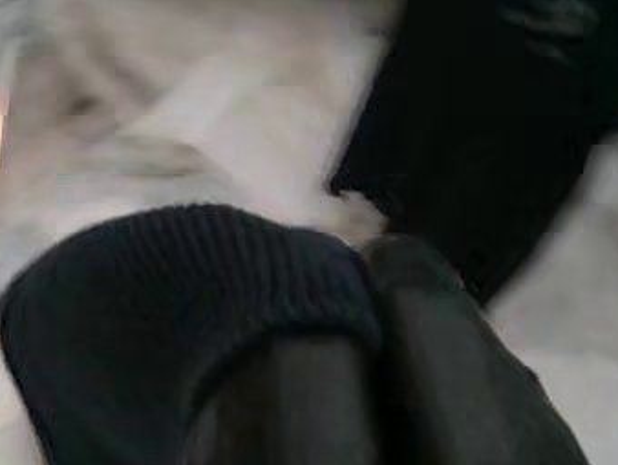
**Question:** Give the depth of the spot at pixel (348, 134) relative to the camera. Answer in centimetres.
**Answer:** 93.6 cm from the camera.

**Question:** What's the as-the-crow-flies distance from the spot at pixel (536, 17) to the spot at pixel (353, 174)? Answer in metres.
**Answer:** Roughly 0.331 m in a straight line.

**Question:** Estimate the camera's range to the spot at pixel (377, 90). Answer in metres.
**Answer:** About 0.875 m from the camera.

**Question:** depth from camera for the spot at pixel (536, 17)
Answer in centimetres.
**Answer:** It's about 67.4 cm away.

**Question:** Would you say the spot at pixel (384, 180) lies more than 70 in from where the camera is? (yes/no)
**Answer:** No

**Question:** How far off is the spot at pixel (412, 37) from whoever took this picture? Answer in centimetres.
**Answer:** It's 81.1 cm away.

